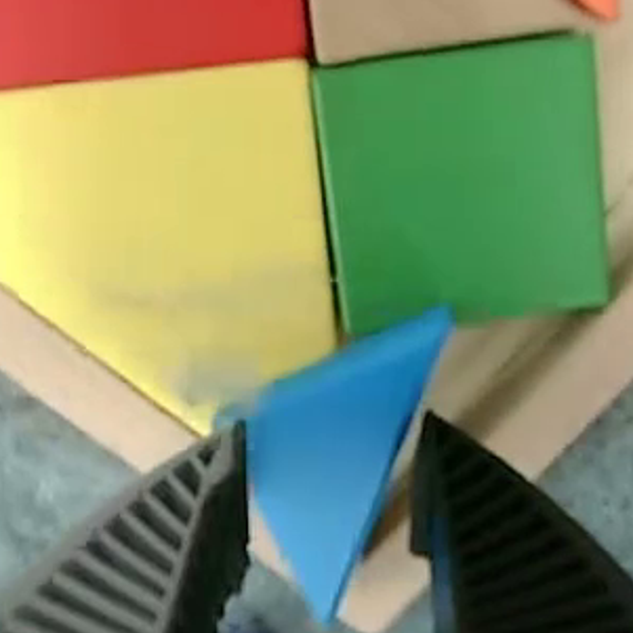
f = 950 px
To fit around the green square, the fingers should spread 1.4 inches.
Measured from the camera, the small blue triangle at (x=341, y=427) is 4.8 inches away.
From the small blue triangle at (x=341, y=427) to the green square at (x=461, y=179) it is 1.4 inches.
